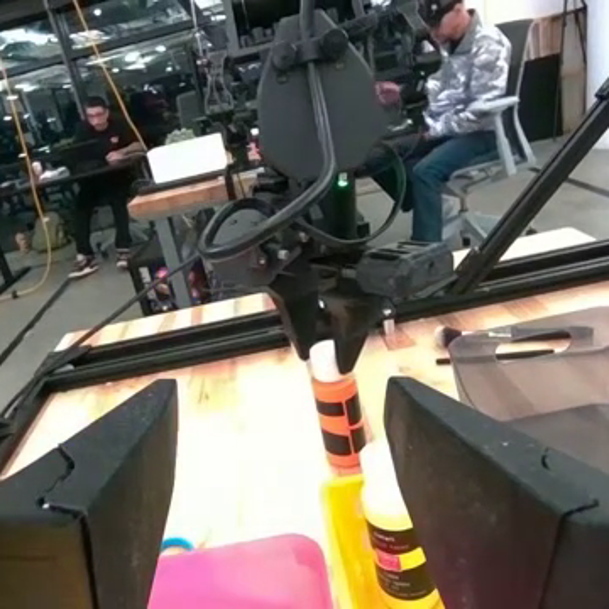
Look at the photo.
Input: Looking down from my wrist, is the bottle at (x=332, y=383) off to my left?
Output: No.
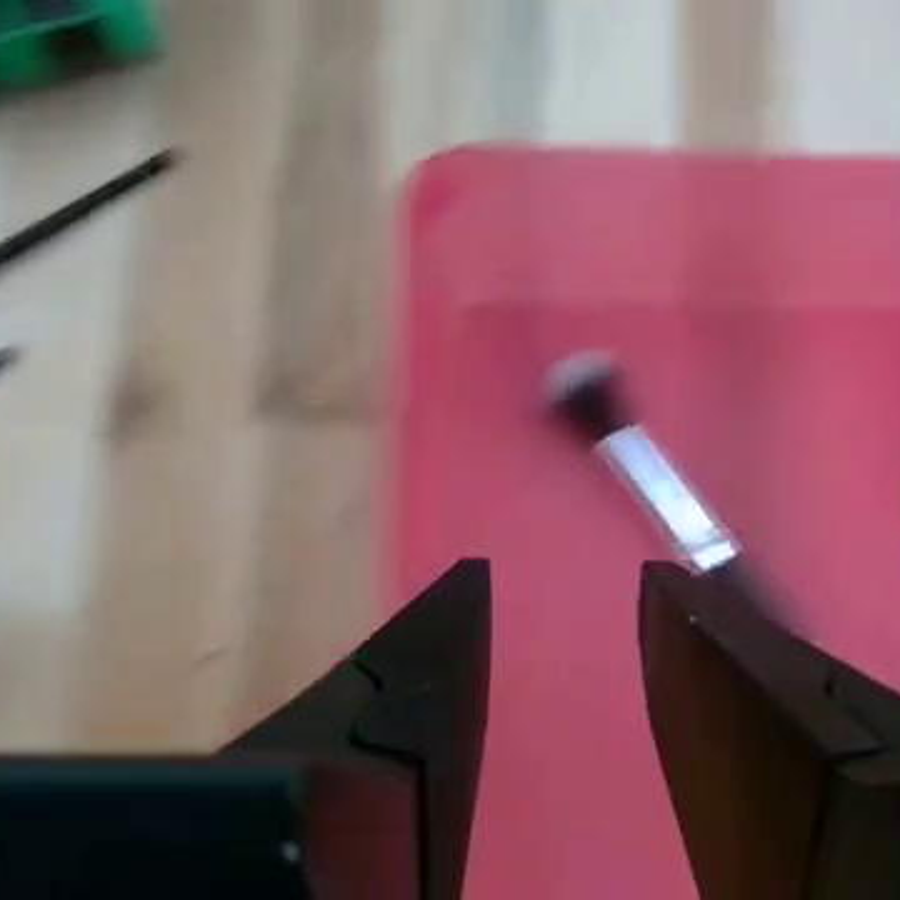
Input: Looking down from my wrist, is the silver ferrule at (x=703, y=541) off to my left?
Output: No.
